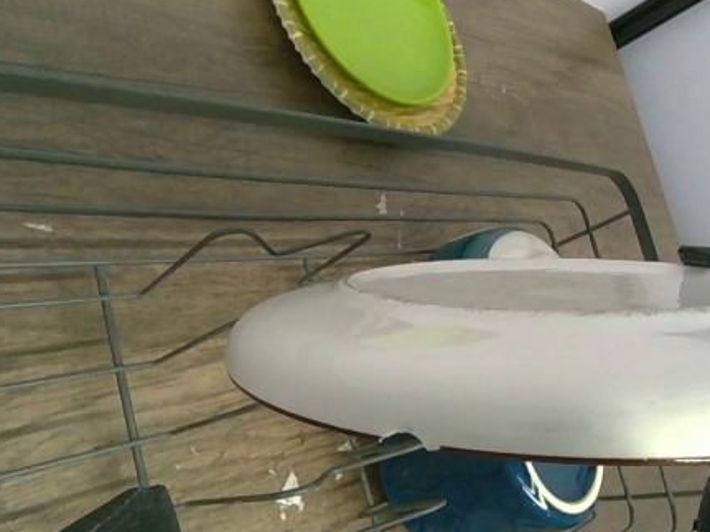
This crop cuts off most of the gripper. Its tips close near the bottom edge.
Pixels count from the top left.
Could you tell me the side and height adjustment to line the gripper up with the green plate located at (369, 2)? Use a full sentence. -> 5 cm to the left and 6 cm up should do it.
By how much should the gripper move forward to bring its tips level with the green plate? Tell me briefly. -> 42 cm.
